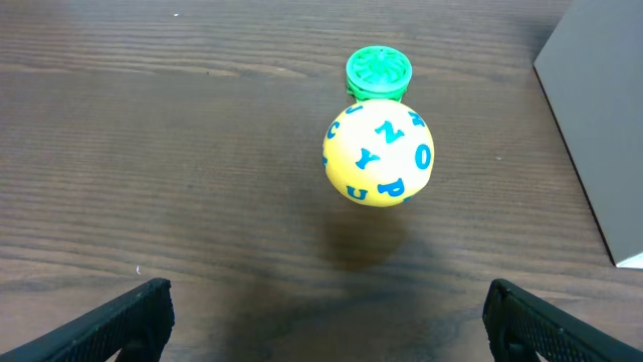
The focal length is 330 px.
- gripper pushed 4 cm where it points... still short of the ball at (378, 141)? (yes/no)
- Yes
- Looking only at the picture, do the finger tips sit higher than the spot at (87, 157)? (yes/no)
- No
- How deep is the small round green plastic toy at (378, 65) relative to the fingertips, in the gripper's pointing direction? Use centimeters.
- Roughly 20.1 cm
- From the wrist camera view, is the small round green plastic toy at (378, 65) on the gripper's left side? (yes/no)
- No
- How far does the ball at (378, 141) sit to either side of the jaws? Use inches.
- 1.1 in to the right
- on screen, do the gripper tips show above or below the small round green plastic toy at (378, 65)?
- Below
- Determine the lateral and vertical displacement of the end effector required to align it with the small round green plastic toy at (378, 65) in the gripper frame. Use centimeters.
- 4.3 cm to the right, 4.1 cm up
